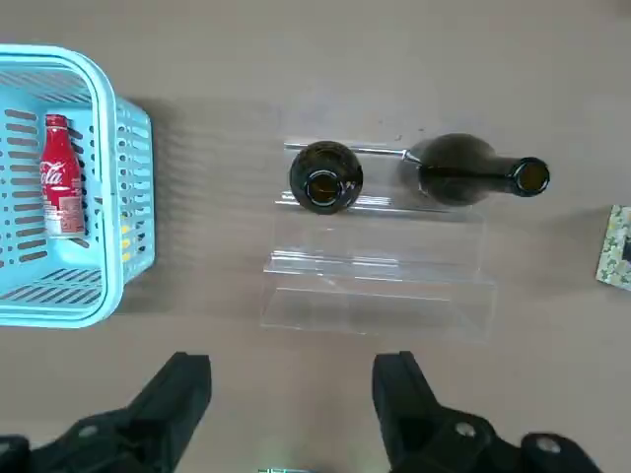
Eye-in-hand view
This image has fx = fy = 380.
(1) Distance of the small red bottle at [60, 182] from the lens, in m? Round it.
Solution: 0.56 m or so.
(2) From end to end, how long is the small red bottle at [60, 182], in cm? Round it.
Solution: Roughly 18 cm at its longest.
